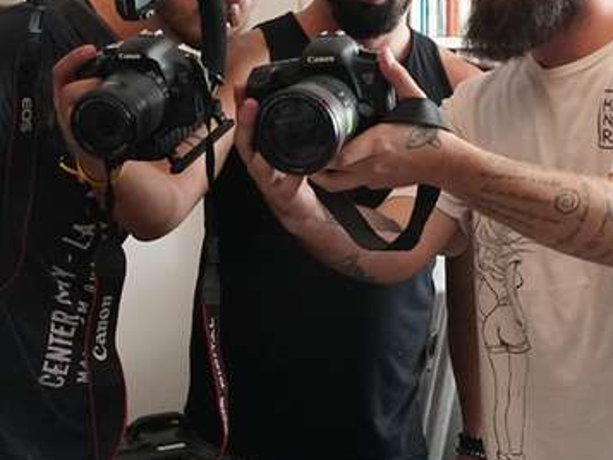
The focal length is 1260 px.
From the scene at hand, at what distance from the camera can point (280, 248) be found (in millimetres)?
1555

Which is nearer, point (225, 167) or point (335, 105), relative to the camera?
point (335, 105)

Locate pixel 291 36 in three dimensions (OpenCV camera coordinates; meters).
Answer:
(-0.02, -0.25, 1.61)

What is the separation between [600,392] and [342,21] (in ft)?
1.85

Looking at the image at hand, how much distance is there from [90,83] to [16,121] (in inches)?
6.9

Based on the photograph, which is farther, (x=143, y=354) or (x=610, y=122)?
(x=143, y=354)

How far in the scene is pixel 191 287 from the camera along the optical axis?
250 cm

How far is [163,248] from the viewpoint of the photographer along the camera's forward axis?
245 cm

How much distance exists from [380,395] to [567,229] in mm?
466

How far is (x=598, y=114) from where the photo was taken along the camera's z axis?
1.34 meters

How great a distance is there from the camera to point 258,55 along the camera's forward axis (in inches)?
62.3

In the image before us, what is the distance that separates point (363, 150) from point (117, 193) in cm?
29

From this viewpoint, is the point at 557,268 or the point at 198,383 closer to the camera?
the point at 557,268

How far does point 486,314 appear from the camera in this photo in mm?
1444

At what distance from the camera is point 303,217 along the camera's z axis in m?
1.36

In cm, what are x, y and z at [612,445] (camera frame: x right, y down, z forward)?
(31, 22, 134)

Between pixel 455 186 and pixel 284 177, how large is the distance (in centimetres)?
19

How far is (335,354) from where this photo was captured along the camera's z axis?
156 cm

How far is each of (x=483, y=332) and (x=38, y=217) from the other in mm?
516

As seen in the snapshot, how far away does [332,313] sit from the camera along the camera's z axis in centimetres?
155

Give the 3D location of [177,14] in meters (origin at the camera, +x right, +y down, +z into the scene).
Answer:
(-0.15, -0.24, 1.40)

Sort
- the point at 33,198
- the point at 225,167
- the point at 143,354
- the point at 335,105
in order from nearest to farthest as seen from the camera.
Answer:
the point at 335,105, the point at 33,198, the point at 225,167, the point at 143,354

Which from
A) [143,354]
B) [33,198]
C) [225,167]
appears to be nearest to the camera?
[33,198]
